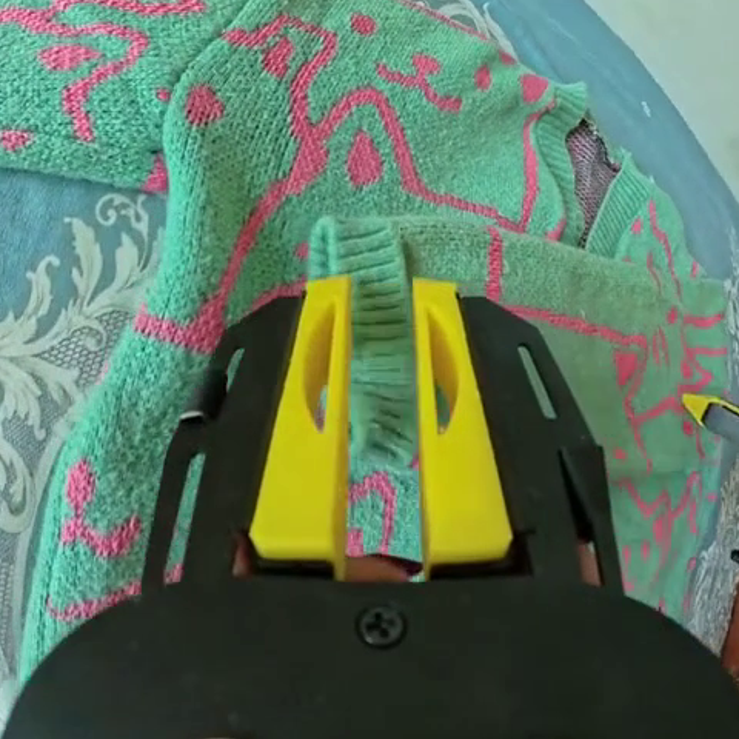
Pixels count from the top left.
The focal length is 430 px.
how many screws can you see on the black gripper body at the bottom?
there's one screw.
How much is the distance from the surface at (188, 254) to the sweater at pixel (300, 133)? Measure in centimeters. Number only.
10.3
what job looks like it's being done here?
it looks like a piece of clothing is being folded.
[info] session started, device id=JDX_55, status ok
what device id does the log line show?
the device id is JDX_55.
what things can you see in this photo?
a green and pink sweater, a blue patterned cloth, black and yellow grippers
